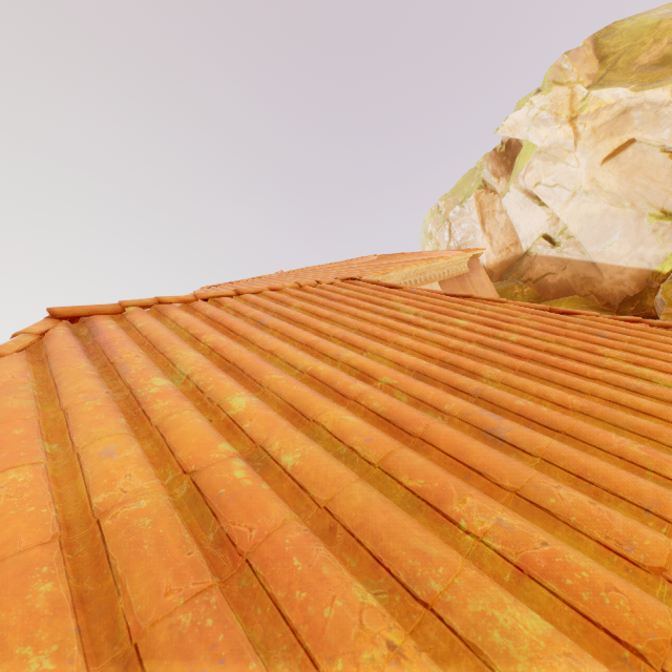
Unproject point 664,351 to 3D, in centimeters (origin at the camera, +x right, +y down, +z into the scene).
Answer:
(248, 12, 254)

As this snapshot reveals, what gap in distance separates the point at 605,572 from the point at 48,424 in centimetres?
199

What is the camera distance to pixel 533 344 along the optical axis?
8.18 feet

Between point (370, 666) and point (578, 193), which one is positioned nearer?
point (370, 666)

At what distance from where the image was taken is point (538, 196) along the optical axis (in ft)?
51.4

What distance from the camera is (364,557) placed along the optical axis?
92cm

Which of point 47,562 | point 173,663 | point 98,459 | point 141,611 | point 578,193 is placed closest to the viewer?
point 173,663

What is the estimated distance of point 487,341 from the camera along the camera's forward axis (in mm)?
2490

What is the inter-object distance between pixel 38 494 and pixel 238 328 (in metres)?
1.59

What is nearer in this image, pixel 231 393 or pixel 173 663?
pixel 173 663

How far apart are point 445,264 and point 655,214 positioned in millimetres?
6961

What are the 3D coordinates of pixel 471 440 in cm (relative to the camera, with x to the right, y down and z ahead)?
(55, 42, 136)

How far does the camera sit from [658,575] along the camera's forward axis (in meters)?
0.89

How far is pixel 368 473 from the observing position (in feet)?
4.03

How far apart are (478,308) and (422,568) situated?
3088 millimetres

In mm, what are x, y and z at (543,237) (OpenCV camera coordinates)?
(9735, -4609, 15773)

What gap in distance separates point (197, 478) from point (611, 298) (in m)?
16.6

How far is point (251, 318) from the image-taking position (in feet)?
9.20

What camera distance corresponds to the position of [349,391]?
1707mm

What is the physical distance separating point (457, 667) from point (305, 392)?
1115 mm

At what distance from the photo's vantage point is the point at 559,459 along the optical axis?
1.29 metres

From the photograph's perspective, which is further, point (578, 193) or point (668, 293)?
point (578, 193)

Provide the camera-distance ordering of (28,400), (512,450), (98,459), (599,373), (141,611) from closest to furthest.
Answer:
1. (141,611)
2. (98,459)
3. (512,450)
4. (28,400)
5. (599,373)
